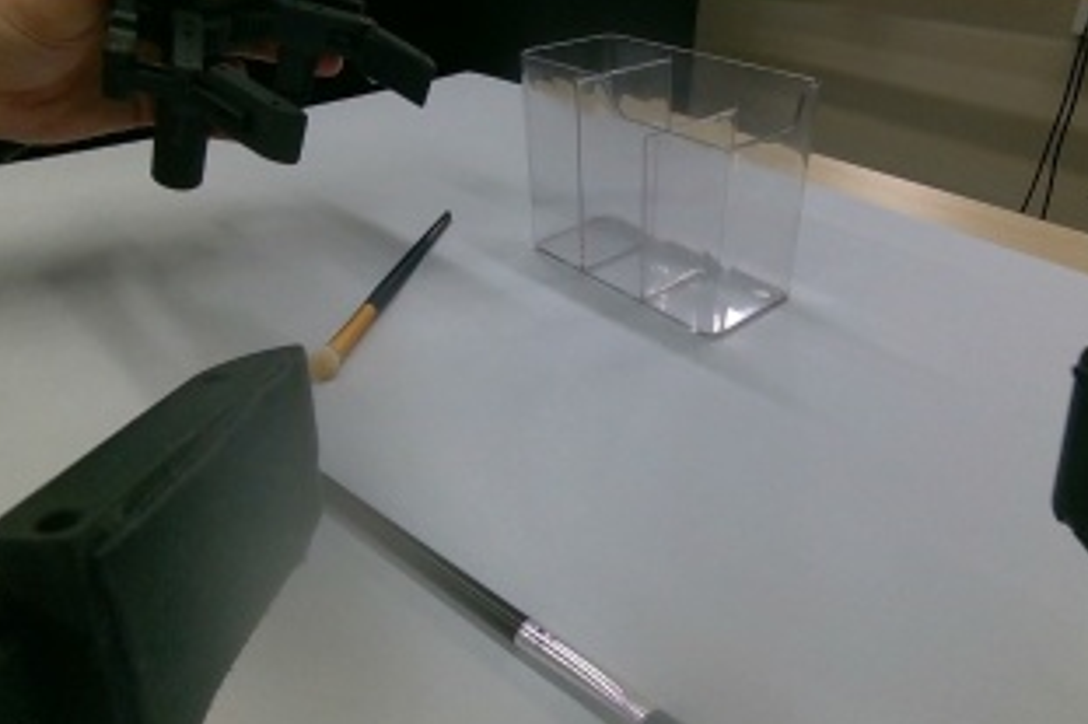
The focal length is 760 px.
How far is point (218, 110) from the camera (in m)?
0.283
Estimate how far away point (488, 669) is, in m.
0.193
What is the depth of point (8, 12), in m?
0.303
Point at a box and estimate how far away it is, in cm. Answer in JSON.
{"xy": [638, 211], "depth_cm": 32.5}
